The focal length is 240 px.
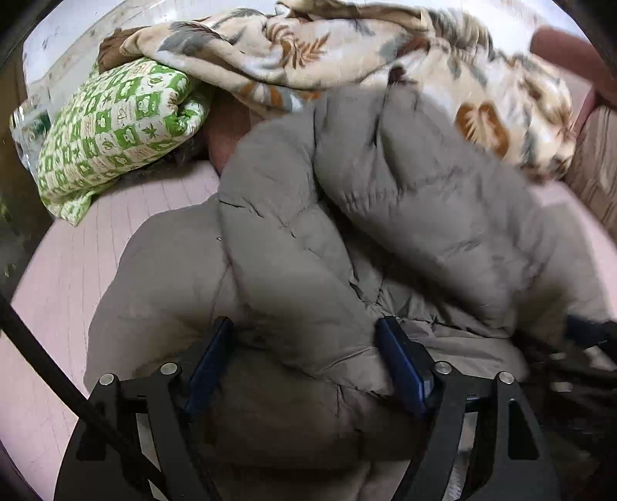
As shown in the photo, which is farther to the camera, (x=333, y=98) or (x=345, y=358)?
(x=333, y=98)

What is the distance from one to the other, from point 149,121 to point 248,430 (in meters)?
0.34

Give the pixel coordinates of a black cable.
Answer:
[58,380]

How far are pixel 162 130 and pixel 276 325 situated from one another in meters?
0.30

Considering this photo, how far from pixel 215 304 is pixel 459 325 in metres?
0.12

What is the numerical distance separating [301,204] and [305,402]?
0.09m

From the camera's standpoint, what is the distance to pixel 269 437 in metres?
0.07

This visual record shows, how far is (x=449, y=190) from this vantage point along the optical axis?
93 mm

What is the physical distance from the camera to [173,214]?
17.3cm

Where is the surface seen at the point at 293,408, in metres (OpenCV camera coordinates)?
(-0.005, 0.061, 0.081)

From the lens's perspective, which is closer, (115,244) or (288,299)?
(288,299)

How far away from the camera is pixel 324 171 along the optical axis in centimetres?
12.0

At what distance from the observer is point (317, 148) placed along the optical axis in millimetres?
130

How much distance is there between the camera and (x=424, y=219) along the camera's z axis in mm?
91

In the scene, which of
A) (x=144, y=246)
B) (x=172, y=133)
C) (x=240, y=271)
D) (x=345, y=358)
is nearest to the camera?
(x=345, y=358)

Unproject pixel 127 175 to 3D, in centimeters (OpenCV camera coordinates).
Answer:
(-36.3, -16.6, 35.7)

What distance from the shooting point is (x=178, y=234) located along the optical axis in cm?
15.0

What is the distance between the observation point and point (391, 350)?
88 mm
